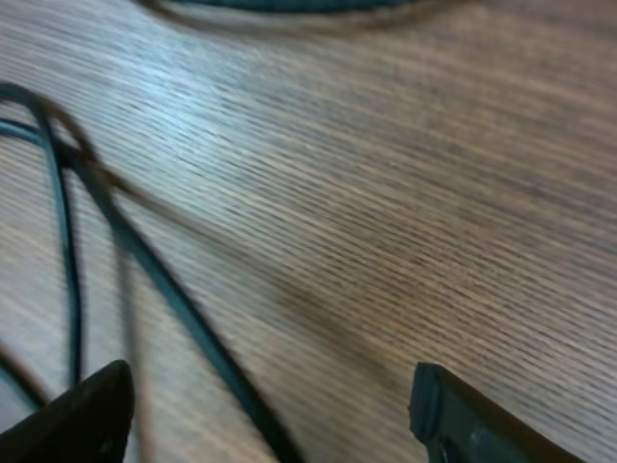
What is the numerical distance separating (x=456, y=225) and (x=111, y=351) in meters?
0.12

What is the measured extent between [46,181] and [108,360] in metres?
0.07

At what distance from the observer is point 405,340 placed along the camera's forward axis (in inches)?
4.48

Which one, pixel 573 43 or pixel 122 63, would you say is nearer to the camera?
pixel 573 43

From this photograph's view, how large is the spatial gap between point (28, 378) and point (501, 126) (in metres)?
0.17

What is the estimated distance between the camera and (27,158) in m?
0.14

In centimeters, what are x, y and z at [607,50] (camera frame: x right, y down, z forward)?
(7.0, -4.2, 10.2)

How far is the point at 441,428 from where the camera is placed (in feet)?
0.26

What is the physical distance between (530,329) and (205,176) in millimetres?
98

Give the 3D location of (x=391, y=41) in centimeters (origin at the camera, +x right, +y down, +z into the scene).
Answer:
(2.2, -5.1, 11.3)

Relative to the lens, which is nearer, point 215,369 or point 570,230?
point 570,230

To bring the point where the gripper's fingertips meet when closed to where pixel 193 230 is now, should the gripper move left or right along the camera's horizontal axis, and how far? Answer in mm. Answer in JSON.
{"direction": "left", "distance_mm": 29}

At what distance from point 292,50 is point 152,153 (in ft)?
0.18

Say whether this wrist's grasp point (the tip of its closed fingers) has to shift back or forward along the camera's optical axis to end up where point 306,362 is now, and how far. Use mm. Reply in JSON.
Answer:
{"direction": "forward", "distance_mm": 26}

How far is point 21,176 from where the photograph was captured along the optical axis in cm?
14.5

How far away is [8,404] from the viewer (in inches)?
5.81

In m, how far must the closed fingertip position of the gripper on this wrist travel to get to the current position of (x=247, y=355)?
0.03

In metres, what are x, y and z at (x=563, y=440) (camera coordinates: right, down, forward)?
(0.062, 0.051, 0.105)

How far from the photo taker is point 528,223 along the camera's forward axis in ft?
0.35

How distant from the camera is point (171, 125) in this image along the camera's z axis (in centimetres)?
13.0

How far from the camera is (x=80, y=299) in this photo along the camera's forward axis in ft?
0.46

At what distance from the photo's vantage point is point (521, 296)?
0.11 meters

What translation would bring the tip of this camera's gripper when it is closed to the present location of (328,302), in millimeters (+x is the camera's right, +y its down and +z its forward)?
(13, -15, 24)

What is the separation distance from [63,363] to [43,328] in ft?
0.05

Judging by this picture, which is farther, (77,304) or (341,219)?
(77,304)
